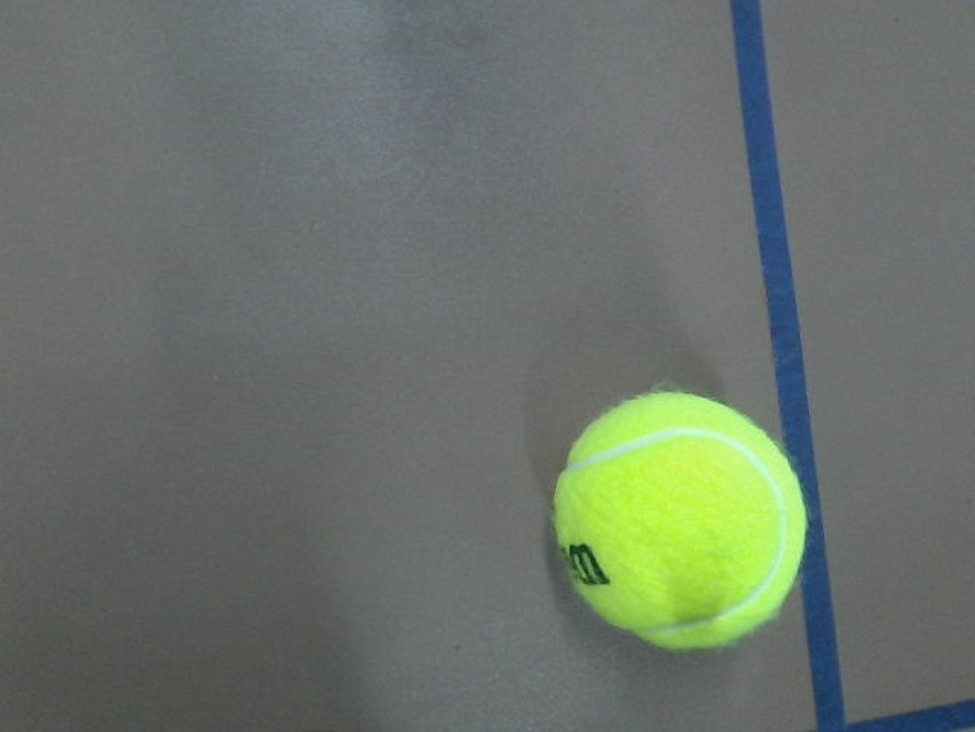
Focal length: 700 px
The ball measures 6.3 centimeters across.
